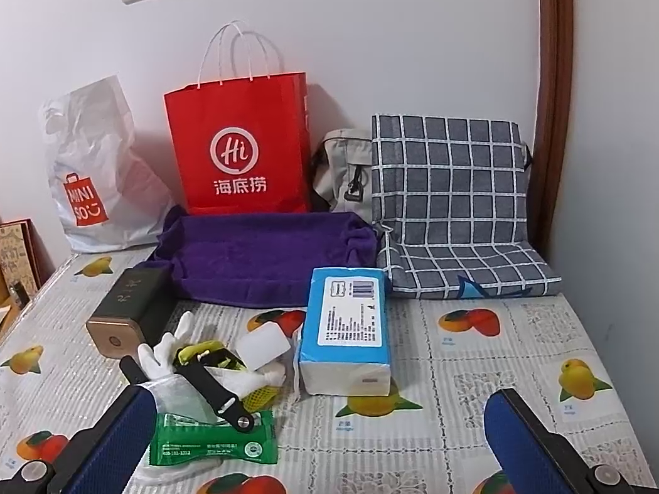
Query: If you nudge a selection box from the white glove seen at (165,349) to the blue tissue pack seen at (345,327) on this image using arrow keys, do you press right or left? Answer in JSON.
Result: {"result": "right"}
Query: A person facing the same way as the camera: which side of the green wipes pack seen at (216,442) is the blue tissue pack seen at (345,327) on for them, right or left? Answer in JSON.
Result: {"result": "right"}
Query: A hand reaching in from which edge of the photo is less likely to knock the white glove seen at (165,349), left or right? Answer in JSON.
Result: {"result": "right"}
